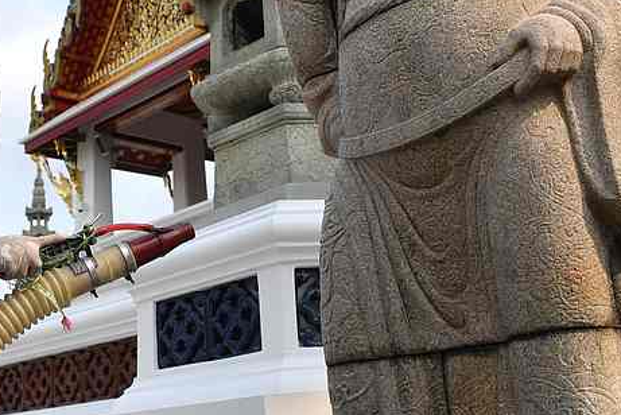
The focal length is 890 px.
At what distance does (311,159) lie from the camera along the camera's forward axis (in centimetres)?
429

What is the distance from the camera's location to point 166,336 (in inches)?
168

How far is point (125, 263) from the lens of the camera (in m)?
2.16

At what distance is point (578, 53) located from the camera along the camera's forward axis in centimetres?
205

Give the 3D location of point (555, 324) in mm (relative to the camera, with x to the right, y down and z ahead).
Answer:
(523, 246, 1972)

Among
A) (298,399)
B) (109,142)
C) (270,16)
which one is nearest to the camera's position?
(298,399)

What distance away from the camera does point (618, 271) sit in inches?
81.6

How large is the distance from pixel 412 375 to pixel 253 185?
7.83 ft

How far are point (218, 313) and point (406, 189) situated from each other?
2002 millimetres

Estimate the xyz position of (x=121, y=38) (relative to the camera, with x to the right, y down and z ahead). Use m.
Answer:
(-2.67, -2.39, 12.41)

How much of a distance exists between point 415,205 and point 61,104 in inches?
451

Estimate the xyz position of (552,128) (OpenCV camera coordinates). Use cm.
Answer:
(55, -18, 207)

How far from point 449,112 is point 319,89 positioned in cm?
56

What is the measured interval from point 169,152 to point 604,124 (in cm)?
1187

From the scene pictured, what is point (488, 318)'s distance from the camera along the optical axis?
2.12 metres

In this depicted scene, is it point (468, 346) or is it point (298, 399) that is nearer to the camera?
point (468, 346)

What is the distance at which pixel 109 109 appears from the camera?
1188cm

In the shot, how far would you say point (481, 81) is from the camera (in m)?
2.09

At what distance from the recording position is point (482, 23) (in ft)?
6.97

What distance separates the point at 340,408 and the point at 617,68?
107 centimetres

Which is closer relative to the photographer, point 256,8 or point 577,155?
point 577,155

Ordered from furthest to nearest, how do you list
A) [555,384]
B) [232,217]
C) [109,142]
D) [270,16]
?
[109,142]
[270,16]
[232,217]
[555,384]

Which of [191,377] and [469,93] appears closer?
[469,93]
